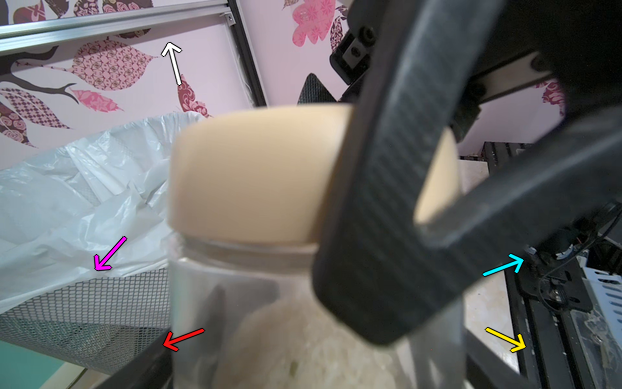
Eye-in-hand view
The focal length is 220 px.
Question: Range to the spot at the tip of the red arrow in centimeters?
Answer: 6.7 centimeters

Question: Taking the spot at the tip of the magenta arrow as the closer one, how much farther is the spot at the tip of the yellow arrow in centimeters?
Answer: 13.4 centimeters

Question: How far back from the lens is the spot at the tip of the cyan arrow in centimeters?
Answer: 35.0 centimeters

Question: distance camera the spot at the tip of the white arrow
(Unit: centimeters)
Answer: 57.4 centimeters

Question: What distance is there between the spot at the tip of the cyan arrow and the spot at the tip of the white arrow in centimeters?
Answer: 88.9 centimeters

